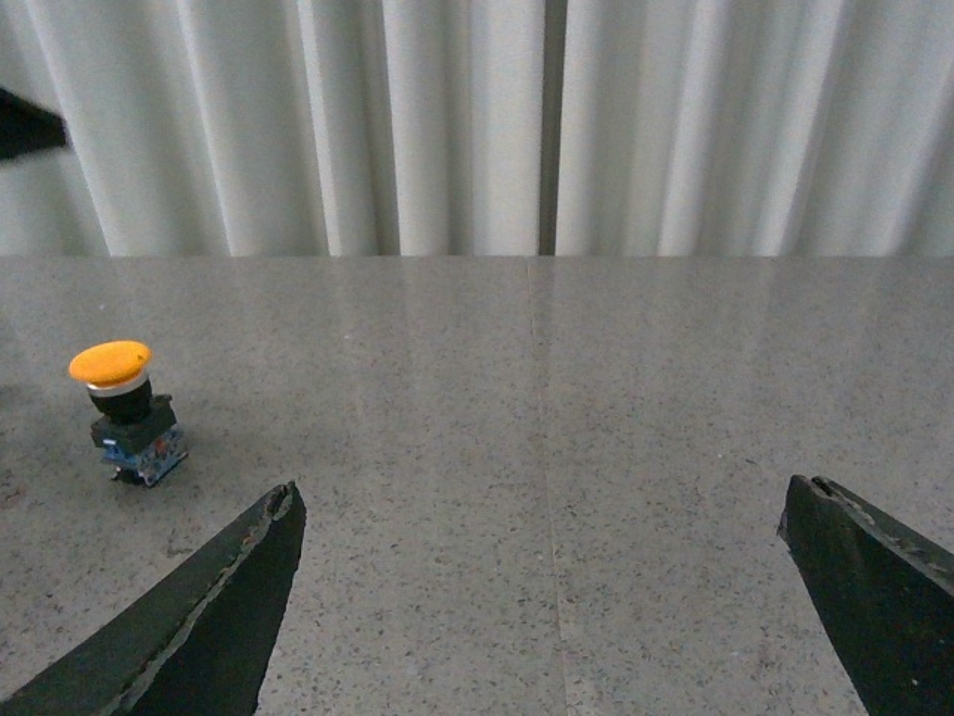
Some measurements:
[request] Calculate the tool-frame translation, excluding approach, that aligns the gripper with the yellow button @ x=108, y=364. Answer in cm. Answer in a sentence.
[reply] Aligning the claw with the yellow button @ x=108, y=364 in the tool frame takes 20.3 centimetres to the left and 8.5 centimetres down.
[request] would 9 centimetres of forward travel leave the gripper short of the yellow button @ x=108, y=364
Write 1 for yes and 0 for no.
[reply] 1
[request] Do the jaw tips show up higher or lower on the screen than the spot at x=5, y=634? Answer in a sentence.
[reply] The jaw tips are higher in the shot.
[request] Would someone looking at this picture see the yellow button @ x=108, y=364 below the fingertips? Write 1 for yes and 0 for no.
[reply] 0.
